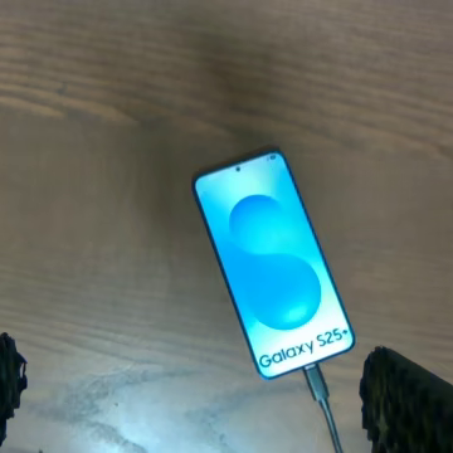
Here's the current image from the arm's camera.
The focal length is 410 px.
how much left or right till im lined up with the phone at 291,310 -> 2.8 inches to the right
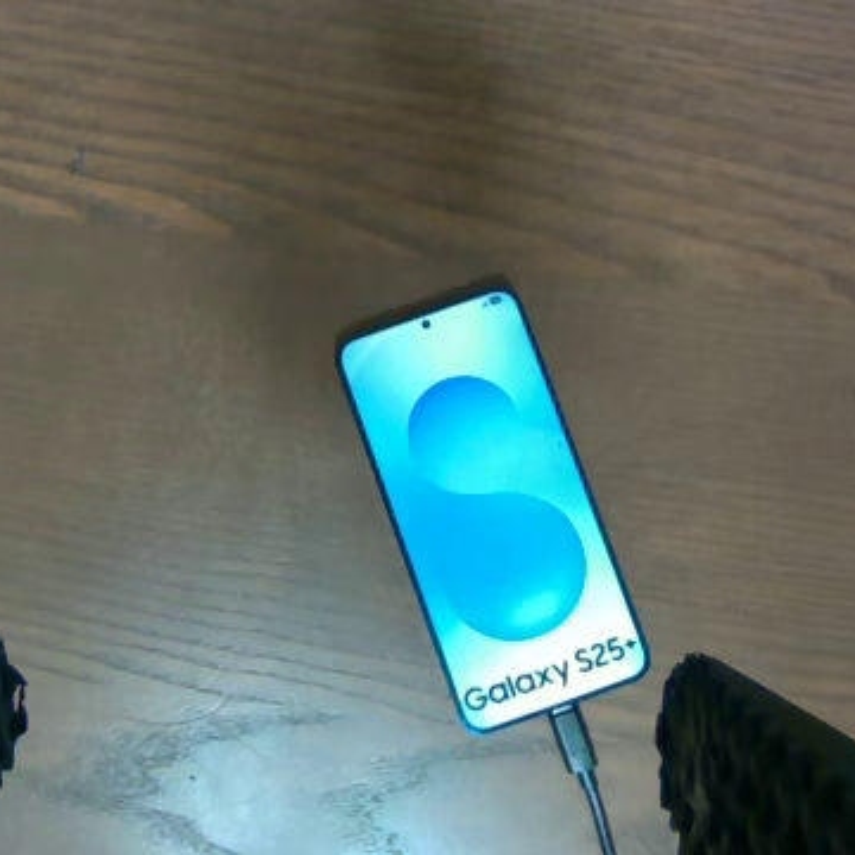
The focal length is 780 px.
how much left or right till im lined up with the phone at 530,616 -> 2.8 inches to the right
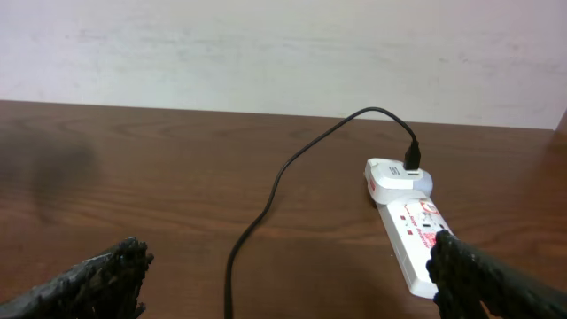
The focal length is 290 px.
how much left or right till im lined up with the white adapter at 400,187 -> 5.4 inches to the right
